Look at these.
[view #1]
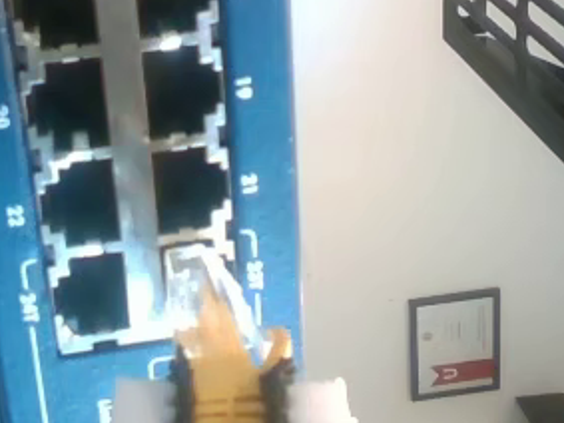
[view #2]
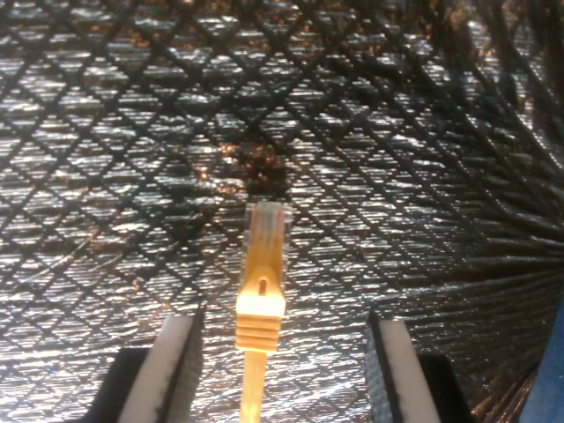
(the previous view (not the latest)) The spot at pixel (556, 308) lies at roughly 4.96 metres from the camera.
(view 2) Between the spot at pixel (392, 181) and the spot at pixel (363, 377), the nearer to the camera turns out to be the spot at pixel (392, 181).
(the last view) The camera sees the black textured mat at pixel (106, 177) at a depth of 0.13 metres.
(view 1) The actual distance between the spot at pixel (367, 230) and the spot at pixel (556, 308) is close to 0.93 metres.
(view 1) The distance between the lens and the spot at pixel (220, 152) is 0.16 metres.
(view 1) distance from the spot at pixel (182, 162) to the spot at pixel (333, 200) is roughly 4.32 metres
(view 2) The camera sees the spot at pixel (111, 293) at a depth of 0.14 metres.
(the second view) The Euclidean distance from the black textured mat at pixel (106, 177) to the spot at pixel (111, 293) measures 0.03 metres.
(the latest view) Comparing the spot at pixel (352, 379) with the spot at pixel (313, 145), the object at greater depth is the spot at pixel (352, 379).
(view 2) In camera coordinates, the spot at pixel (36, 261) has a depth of 0.14 metres.
